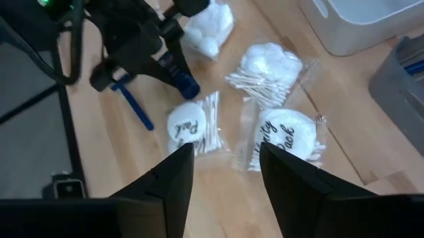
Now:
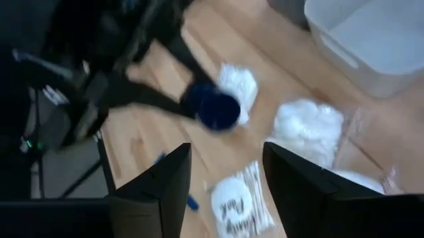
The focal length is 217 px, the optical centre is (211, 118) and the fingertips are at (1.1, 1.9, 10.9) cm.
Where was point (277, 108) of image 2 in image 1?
[247, 48]
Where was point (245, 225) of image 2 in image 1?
[195, 144]
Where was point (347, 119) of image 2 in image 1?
[304, 68]
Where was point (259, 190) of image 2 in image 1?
[214, 117]
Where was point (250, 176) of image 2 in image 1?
[208, 104]
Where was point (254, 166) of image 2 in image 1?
[214, 95]
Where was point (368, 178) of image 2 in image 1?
[307, 116]
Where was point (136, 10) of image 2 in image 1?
out of view
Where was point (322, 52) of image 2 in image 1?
[300, 0]
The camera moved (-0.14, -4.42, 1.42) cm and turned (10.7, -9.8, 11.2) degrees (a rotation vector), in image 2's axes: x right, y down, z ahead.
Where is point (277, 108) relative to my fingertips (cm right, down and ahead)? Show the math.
Match in image 1: (247, 48)
Lens distortion: small
Without the rotation = (247, 48) rotated by (-10.7, 9.8, -11.2) degrees = (273, 80)
Shift in y = 80 − 108 = -28 px
Pixels from centre = 80 − 118 = -38 px
Depth = (focal length × move down − pixels from centre × move ahead) / shift = (217 × (-4.42) − (-38) × 1.42) / (-28) = (-959.14 − (-53.96)) / (-28) = -905.18 / (-28) = 32.3 cm
Right of the camera = (x − centre x) × depth / focal length = (277 − 211) × 32.3 / 217 = 9.8 cm
Down from the camera = (y − centre y) × depth / focal length = (108 − 118) × 32.3 / 217 = -1.5 cm
From the fingertips = (right, down, depth) − fingertips = (9.8, -1.5, 32.3) − (1.1, 1.9, 10.9) = (8.7, -3.4, 21.4) cm
Between the fingers? no
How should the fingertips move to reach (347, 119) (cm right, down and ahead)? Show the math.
Match in image 1: (304, 68)
Lens distortion: small
Without the rotation = (304, 68) rotated by (-10.7, 9.8, -11.2) degrees = (339, 85)
Shift in y = 85 − 119 = -34 px
Pixels from centre = 85 − 118 = -33 px
Depth = (focal length × move down − pixels from centre × move ahead) / shift = (217 × (-4.42) − (-33) × 1.42) / (-34) = (-959.14 − (-46.86)) / (-34) = -912.28 / (-34) = 26.8 cm
Right of the camera ≈ 17.0 cm
Down from the camera ≈ 0.2 cm
From the fingertips = (right, down, depth) − fingertips = (17.0, 0.2, 26.8) − (1.1, 1.9, 10.9) = (15.9, -1.7, 15.9) cm
Between the fingers? no
